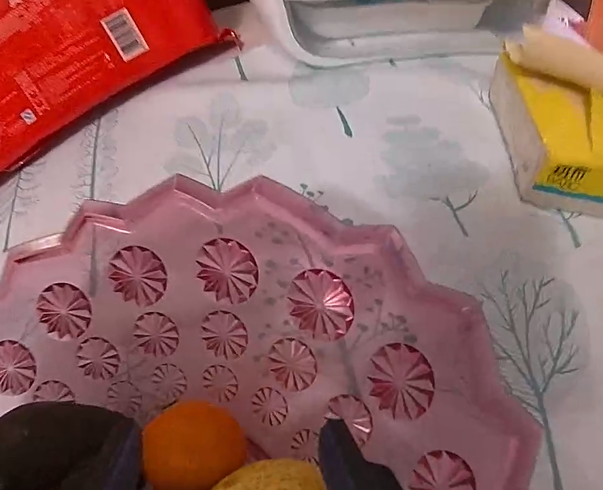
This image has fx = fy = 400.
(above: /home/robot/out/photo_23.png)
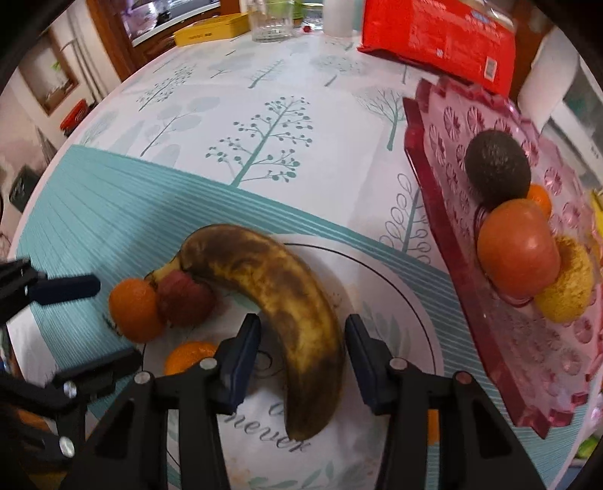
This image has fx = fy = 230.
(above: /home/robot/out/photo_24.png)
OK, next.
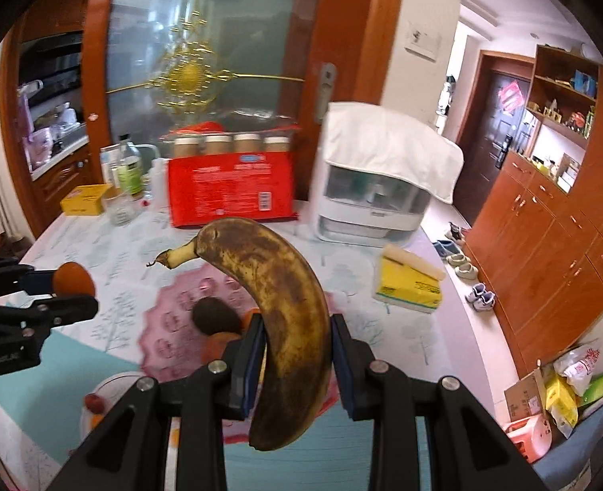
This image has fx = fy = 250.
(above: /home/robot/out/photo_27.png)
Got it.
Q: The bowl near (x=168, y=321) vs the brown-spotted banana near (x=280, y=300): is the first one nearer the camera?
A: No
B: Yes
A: A
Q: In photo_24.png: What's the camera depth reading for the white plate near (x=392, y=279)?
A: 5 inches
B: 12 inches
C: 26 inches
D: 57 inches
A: A
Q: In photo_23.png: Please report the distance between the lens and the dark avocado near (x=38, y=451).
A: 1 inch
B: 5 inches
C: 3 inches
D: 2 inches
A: B
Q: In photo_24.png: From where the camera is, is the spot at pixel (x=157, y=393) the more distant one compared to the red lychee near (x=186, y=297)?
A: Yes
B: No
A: B
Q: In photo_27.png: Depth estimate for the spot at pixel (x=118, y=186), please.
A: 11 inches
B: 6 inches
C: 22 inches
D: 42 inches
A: C
